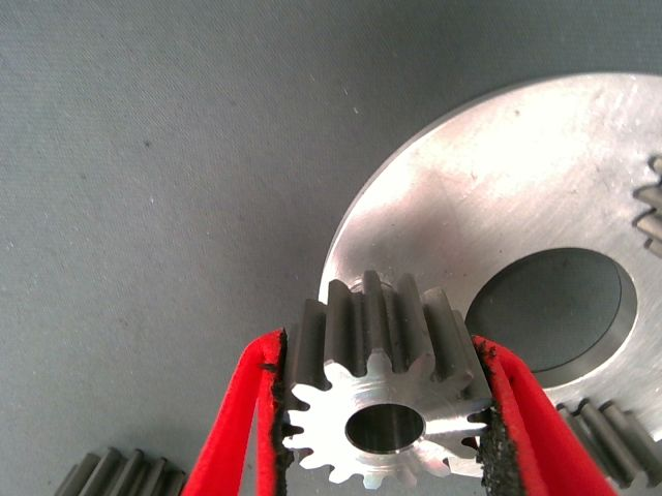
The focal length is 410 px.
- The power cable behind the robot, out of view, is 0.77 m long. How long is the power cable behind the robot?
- 0.77 m
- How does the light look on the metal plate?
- The light makes a bright, shiny glare on part of the plate.
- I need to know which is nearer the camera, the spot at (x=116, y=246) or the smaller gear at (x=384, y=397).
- Going with the smaller gear at (x=384, y=397).
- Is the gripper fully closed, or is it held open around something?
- It is held partly open around a metal gear.
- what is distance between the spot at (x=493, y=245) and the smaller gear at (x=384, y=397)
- Somewhere around 58 mm.
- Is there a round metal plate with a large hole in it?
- Yes, there is a round metal plate with a large hole in it.
